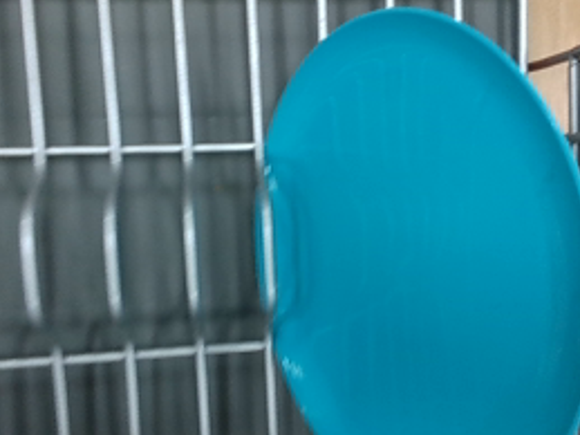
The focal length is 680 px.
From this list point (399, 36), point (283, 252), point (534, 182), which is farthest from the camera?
point (283, 252)

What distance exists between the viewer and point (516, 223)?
0.202 m

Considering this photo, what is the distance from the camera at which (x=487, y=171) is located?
0.691 ft

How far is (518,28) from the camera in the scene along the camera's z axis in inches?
12.45

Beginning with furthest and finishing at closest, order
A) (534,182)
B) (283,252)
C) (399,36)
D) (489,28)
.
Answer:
(489,28) → (283,252) → (399,36) → (534,182)

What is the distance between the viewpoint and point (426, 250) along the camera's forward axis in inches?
9.32

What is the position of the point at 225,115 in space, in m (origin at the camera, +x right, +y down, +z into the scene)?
(-0.030, -0.047, 0.321)

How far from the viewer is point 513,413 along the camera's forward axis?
20.7 cm

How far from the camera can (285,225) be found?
297mm

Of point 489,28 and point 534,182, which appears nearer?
point 534,182

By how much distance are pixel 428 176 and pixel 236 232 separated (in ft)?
0.386

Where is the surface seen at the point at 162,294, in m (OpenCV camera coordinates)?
(-0.059, 0.036, 0.321)

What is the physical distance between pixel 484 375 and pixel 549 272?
0.146ft

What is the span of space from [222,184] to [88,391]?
113mm

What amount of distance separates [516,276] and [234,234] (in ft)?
0.499

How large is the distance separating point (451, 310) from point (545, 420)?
0.047 m

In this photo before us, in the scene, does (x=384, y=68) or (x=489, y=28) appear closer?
(x=384, y=68)

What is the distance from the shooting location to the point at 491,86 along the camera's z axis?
20.4 centimetres

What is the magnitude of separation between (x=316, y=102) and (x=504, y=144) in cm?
8.9

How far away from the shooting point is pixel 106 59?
29.0cm

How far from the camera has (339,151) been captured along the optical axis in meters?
0.268

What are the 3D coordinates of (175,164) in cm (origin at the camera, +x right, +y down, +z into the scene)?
(-5.3, -2.4, 31.8)

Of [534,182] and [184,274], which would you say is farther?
[184,274]
